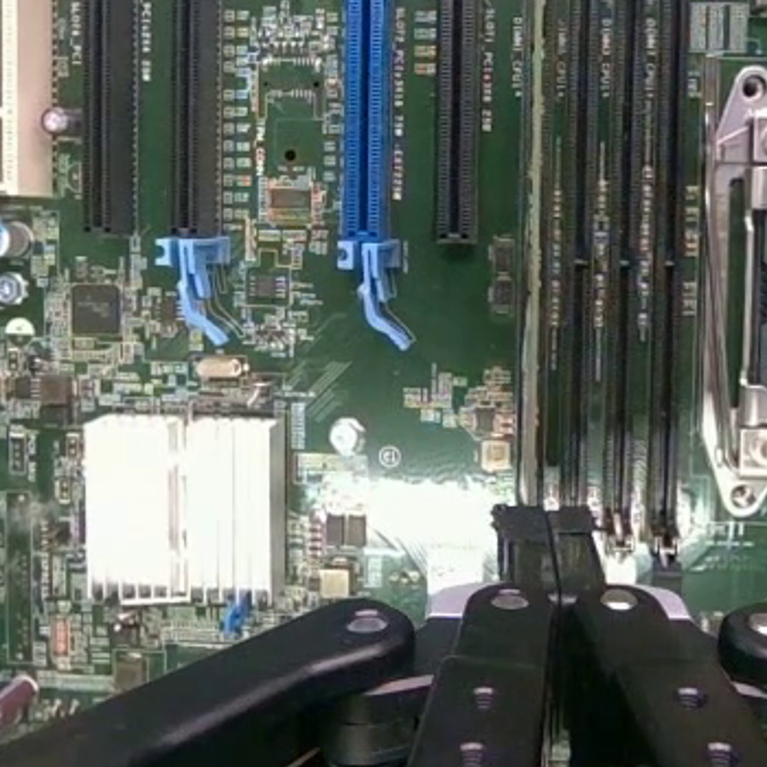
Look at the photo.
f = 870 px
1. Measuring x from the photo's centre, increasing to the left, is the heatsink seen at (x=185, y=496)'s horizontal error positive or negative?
positive
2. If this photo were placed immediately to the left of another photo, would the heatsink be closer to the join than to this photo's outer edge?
no
